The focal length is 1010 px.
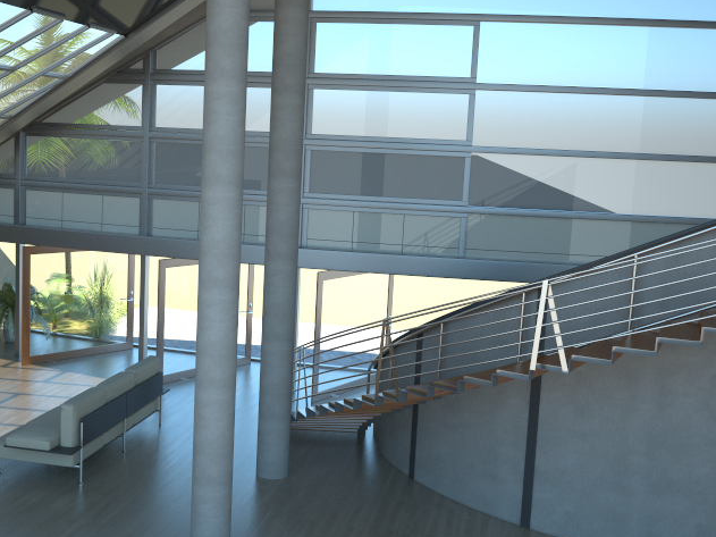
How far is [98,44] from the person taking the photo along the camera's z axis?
1380cm

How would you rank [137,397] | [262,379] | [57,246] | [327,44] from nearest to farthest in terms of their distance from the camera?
[262,379] < [137,397] < [327,44] < [57,246]

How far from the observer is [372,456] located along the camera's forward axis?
12.6 meters

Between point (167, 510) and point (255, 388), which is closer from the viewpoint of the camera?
point (167, 510)

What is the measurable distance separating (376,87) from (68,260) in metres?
6.01

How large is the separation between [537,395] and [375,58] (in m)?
6.40

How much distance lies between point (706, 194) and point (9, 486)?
10264 mm

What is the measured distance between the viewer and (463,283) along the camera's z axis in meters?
29.1

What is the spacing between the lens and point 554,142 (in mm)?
14711

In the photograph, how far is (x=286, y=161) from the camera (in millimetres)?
11090

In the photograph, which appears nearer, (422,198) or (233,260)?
(233,260)

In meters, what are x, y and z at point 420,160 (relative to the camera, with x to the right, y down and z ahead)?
(0.91, -1.58, 14.90)

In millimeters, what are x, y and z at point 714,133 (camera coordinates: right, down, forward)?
(5038, -1914, 14675)

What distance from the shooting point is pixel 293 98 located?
1102 centimetres

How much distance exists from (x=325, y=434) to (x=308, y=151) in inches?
170

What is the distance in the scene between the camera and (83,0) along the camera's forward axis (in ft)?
38.8

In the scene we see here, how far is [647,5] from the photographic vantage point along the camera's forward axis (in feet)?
47.5

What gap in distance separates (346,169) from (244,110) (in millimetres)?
6219

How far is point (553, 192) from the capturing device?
1481cm

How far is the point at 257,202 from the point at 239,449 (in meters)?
4.28

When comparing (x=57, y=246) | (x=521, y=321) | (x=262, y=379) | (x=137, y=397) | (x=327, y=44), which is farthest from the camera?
(x=57, y=246)

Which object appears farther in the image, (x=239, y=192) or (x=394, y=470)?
(x=394, y=470)

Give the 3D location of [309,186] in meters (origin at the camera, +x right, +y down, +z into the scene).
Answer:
(-0.74, -1.23, 15.15)
